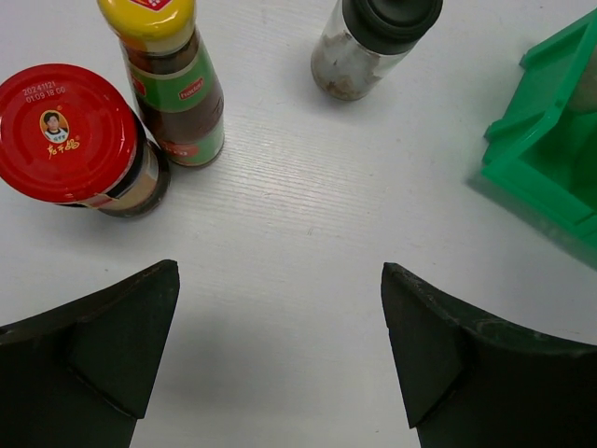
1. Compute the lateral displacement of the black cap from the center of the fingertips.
From here, 65 millimeters to the right.
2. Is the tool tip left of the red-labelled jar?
No.
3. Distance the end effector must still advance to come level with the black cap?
I'd say 162 millimeters.
